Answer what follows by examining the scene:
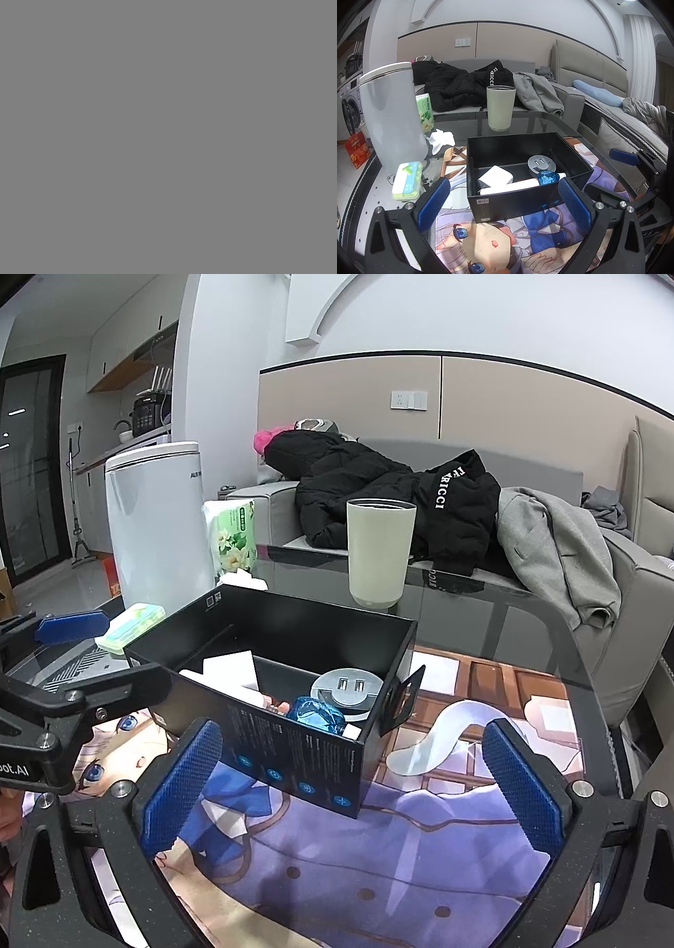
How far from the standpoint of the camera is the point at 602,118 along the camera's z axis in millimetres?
655

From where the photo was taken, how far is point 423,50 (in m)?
0.980

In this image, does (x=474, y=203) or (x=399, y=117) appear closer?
(x=474, y=203)

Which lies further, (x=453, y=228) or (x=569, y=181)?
(x=453, y=228)

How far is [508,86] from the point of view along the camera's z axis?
37.9cm

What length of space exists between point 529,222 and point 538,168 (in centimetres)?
10.3

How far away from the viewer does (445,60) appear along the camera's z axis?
107.9cm

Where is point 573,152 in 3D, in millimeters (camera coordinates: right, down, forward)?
(116, 21, 199)

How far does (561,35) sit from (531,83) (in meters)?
1.085

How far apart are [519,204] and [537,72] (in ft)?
4.748

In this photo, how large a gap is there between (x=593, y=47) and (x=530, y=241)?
88.26 inches

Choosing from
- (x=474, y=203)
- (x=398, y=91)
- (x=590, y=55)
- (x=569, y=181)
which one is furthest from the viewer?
(x=590, y=55)

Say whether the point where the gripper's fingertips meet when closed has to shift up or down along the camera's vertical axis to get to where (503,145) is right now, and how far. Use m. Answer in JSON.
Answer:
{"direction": "up", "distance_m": 0.025}

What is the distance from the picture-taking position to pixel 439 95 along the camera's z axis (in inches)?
28.03

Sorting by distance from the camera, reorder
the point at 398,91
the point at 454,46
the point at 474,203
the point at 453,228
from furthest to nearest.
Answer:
the point at 454,46
the point at 398,91
the point at 453,228
the point at 474,203

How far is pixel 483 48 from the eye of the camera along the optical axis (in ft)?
3.714

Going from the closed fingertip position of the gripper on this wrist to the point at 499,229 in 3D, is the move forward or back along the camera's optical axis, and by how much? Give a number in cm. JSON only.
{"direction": "forward", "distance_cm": 1.9}

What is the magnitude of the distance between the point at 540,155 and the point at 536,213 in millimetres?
124

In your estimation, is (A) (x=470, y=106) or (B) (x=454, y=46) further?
(B) (x=454, y=46)

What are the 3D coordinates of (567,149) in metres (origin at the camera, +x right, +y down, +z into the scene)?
(0.113, 0.017, 0.212)

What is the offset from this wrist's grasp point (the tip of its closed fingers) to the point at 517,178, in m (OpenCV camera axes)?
(0.024, 0.037, 0.102)

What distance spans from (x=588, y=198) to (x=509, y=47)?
4.984 ft

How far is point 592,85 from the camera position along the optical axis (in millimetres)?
1339

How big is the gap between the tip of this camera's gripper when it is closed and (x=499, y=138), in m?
0.101

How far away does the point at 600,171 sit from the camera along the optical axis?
0.250 meters

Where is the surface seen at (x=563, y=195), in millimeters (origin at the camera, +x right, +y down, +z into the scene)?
(51, 48, 96)

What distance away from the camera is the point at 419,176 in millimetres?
177
